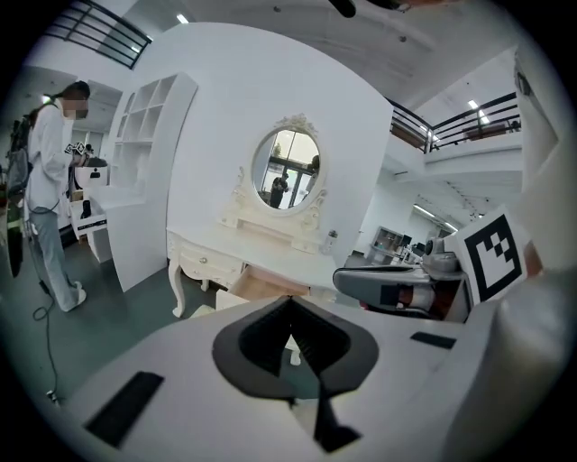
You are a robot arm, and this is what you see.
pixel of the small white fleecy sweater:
No small white fleecy sweater in this image.
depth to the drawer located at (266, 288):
0.623m.
